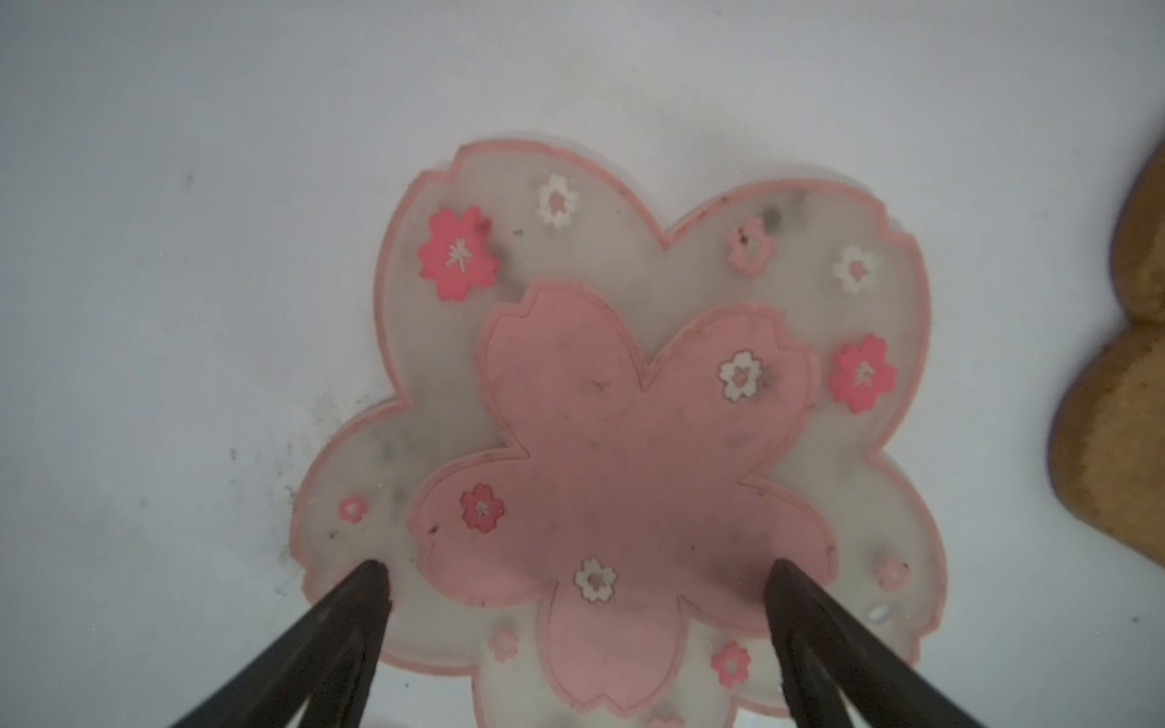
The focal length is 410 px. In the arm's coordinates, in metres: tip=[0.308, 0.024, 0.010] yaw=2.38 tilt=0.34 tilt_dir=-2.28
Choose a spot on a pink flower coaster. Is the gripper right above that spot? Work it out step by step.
Pink flower coaster: at (630, 441)
Going straight down, the gripper lands at: (573, 575)
Error right in the image ≈ 0.013 m
Error up in the image ≈ 0.032 m
Image right, in the arm's axes = (cos(yaw), sin(yaw)) = (cos(2.38), sin(2.38)) = (-0.724, 0.690)
Image up, in the arm's axes = (-sin(yaw), cos(yaw)) = (-0.690, -0.724)
Move = error right × image right + error up × image up = 0.013 × (-0.724, 0.690) + 0.032 × (-0.690, -0.724) = (-0.031, -0.014) m
New position = tip + move = (0.308, 0.024) + (-0.031, -0.014) = (0.277, 0.010) m
Distance to move = √((-0.031)² + (-0.014)²) = 0.034 m
Lined up (within 0.02 m)? 0.034 ≥ 0.02, so no
